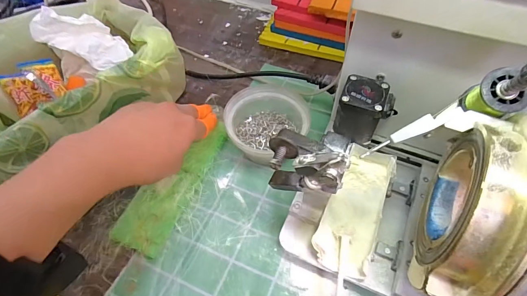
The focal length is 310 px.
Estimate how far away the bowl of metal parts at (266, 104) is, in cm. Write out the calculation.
Edge pixels: (235, 145), (299, 94)
True span ≈ 10.2 cm
Span in pixels = √((299 − 235)² + (145 − 94)²) = 82 px
Depth = focal length × true span ÷ span in pixels = 310 × 10.2 ÷ 82 = 38.6 cm
